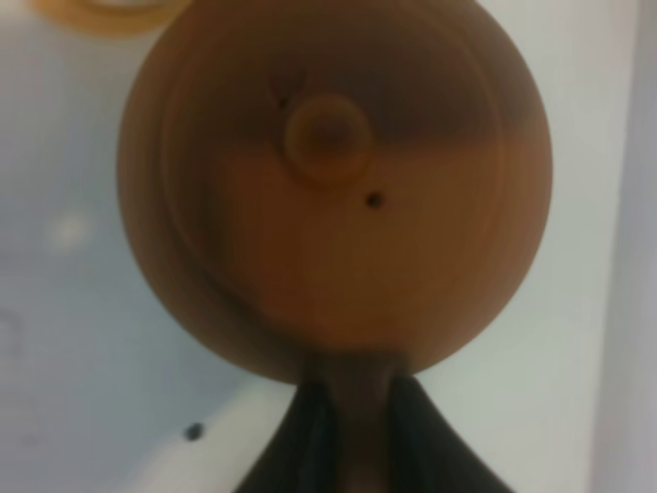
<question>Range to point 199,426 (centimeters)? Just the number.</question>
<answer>22.0</answer>
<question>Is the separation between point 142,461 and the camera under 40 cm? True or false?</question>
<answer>true</answer>
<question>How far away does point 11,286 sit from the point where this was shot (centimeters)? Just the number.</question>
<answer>16.5</answer>
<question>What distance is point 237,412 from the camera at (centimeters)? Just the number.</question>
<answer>23.1</answer>
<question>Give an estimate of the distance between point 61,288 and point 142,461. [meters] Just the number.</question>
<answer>0.068</answer>
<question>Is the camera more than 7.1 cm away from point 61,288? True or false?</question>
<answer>true</answer>
